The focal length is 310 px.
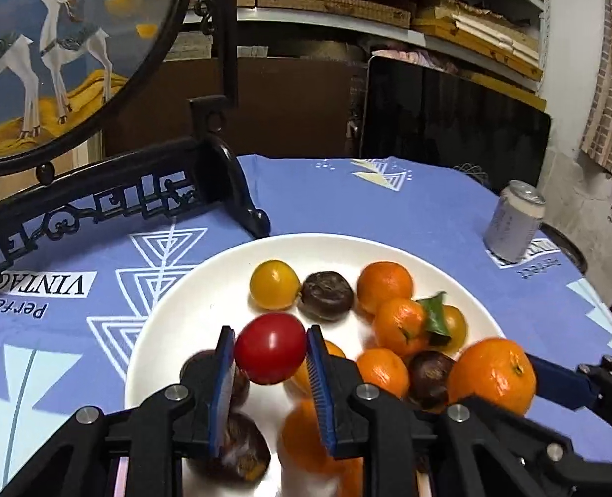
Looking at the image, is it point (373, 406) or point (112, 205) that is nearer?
point (373, 406)

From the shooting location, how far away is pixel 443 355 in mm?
183

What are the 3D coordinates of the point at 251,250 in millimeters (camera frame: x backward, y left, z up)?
(-241, 43, -1)

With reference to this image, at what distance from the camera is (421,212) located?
0.389m

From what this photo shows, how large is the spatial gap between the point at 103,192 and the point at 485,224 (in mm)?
479

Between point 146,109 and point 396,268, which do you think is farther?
point 146,109

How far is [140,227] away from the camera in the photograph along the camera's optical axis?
30.4cm

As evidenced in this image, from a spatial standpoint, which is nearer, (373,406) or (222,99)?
(373,406)

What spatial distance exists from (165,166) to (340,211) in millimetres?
208

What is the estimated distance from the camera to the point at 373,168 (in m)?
0.480

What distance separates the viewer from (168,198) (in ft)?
0.965

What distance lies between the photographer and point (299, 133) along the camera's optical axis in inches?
38.20

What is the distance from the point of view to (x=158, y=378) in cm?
15.0

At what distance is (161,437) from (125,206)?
26.5cm

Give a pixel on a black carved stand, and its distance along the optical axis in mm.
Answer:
(89, 212), 235 mm

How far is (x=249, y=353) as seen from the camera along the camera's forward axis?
0.105 metres

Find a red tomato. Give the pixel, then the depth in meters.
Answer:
(271, 348), 0.106 meters

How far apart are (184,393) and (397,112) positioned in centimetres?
101.7

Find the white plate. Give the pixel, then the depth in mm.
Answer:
(198, 281), 208 mm

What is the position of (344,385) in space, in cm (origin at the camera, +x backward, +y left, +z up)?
(-8.3, -1.2, -4.0)
